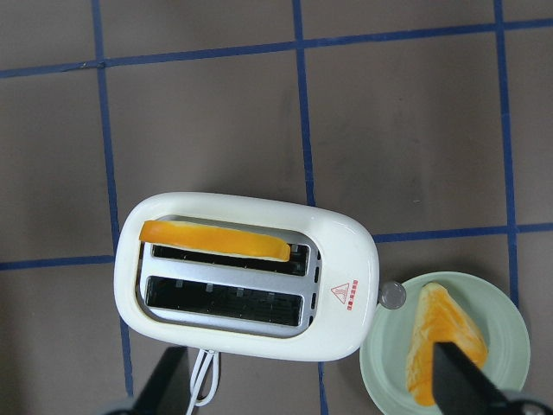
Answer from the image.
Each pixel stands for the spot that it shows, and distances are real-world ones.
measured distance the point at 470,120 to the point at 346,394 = 14.3 inches
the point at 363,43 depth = 18.6 inches
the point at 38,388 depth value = 20.1 inches
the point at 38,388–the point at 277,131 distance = 17.5 inches
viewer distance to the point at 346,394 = 19.5 inches
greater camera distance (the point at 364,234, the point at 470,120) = the point at 470,120
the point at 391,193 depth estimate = 19.0 inches
